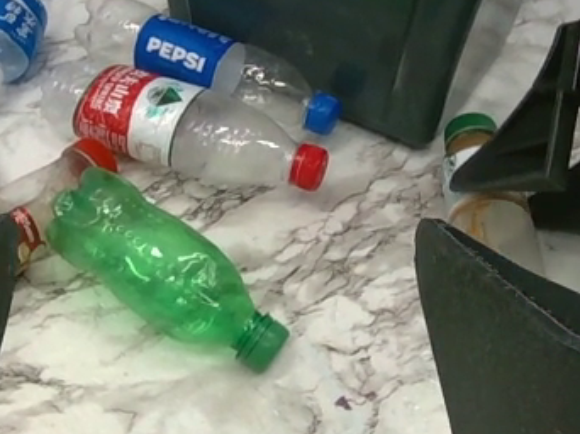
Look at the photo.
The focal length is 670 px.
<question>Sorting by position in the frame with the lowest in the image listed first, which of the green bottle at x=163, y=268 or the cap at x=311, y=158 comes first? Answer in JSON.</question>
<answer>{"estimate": "the green bottle"}</answer>
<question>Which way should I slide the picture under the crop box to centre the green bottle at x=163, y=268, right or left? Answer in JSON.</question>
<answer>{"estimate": "right"}</answer>
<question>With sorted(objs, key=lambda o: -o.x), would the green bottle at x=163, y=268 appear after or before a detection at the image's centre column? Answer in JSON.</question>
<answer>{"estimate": "after"}</answer>
